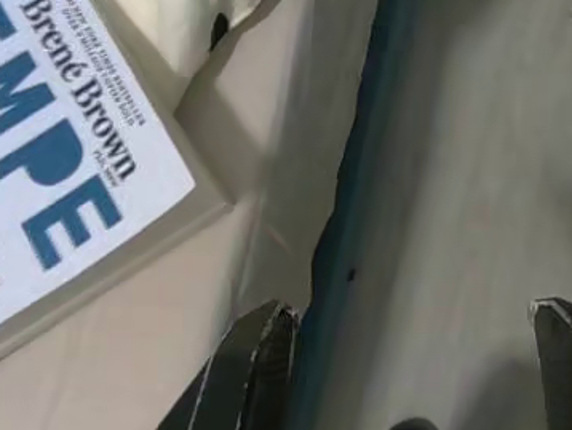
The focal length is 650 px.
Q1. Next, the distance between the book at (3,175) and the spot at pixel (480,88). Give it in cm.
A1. approx. 56.4 cm

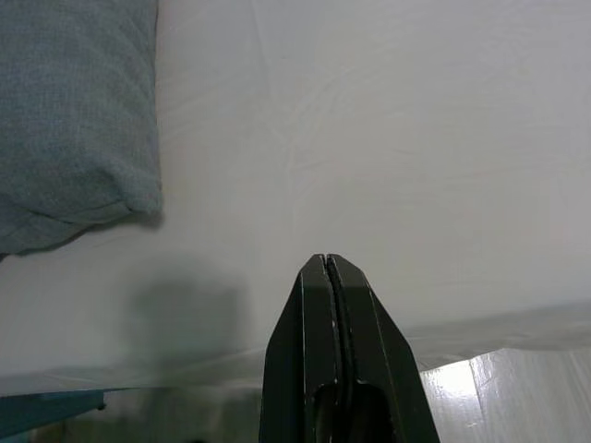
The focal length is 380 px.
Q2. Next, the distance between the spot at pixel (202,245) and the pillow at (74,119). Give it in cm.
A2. approx. 13.9 cm

